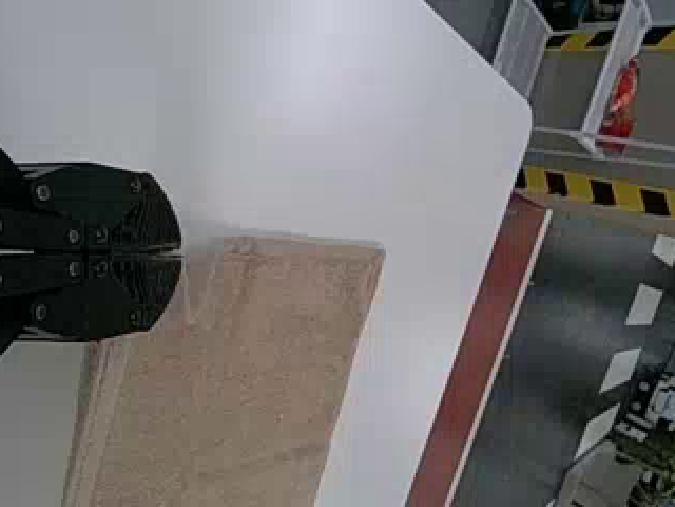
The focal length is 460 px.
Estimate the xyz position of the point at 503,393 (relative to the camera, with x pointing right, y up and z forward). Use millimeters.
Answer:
(1202, -1022, 3324)

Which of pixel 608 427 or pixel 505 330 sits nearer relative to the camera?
pixel 505 330

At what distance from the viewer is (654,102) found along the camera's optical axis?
5.773ft

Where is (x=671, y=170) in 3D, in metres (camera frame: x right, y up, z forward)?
(1.234, 0.308, 1.681)

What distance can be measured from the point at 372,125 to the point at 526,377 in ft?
12.034

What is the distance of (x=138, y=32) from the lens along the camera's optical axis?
269 millimetres

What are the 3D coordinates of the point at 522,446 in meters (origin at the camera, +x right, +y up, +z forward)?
(1.644, -1.724, 4.070)

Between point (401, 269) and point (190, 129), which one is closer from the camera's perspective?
point (190, 129)

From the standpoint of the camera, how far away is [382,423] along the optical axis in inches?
21.65

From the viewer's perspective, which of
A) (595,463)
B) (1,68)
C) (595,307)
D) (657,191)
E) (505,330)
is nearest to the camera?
(1,68)

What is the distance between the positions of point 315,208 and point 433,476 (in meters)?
2.926

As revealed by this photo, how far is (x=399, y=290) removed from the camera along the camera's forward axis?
0.498 m

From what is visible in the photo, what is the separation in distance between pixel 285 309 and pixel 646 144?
154.2cm

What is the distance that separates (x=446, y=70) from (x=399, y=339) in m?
0.289

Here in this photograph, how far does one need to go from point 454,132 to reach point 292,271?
0.771 ft

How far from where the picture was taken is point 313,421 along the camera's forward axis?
46.2cm

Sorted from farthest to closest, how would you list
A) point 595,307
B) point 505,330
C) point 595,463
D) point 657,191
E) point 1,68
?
point 595,463
point 595,307
point 505,330
point 657,191
point 1,68

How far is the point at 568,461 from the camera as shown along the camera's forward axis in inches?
220.89

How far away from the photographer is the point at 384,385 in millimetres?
531

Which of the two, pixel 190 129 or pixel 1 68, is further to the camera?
pixel 190 129

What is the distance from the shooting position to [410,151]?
44.7cm

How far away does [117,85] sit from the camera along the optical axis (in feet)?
0.885

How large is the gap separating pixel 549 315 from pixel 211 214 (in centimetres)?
369.9
